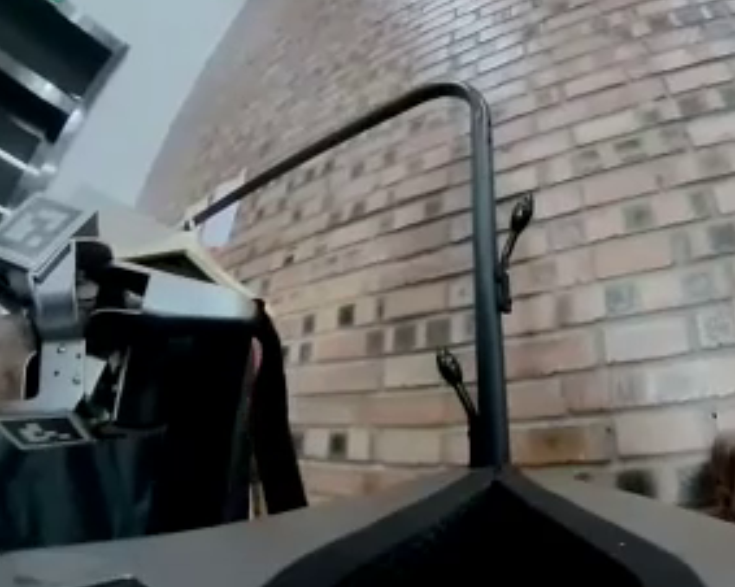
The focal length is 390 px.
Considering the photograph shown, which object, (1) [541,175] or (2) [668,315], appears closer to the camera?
(2) [668,315]

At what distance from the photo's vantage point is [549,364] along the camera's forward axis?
0.500m

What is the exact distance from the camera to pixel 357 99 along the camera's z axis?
3.655ft

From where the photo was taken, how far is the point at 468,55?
862 millimetres

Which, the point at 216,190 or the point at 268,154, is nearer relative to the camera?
the point at 268,154

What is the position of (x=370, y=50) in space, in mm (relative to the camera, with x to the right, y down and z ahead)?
(-32, -807, 1208)

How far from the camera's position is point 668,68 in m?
0.492

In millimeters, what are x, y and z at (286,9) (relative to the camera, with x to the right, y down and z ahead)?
(-626, -1787, 2266)

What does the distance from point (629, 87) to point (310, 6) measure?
203.1cm

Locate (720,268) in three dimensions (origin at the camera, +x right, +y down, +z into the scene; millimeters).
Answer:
(449, -27, 368)

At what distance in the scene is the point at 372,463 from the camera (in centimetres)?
65.7

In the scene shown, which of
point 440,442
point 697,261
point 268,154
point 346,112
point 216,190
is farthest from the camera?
point 216,190

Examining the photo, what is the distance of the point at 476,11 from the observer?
923 millimetres

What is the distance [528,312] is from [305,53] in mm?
1603

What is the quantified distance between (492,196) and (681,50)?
557 millimetres

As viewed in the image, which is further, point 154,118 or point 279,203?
point 154,118

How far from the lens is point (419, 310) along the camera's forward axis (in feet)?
2.265

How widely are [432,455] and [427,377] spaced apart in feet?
0.407

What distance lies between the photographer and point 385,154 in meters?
0.918

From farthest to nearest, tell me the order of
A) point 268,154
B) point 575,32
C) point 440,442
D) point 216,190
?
1. point 216,190
2. point 268,154
3. point 575,32
4. point 440,442

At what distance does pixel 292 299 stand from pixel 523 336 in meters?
0.582

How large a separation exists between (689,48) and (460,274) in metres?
0.616

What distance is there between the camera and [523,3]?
0.811 meters
